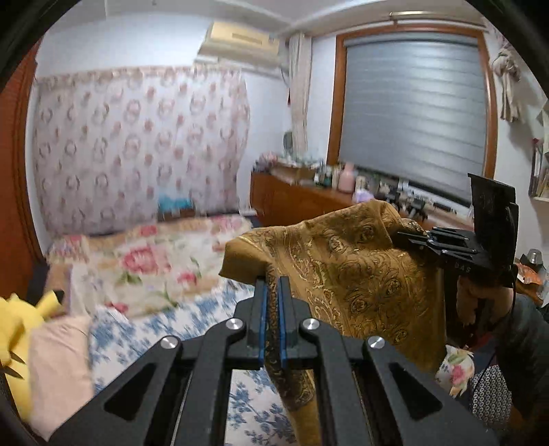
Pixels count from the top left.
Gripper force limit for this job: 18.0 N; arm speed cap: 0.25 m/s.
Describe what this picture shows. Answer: A gripper holds up a patterned brownish-gold cloth in a bedroom with a floral-covered bed, a floral curtain and a window with a grey blind, while a hand grips a black device at the right.
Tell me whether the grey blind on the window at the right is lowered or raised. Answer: The grey blind is lowered.
Camera distance of point [311, 143]? [cm] Round it. Leave out the unit. Answer: 205
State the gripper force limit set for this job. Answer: 18.0 N
Camera-to-bed near [165, 323] range? [cm] Round it. Leave out the unit. Answer: 35
camera to point [297, 106] distance pls
[cm] Round it. Leave out the unit. Answer: 192
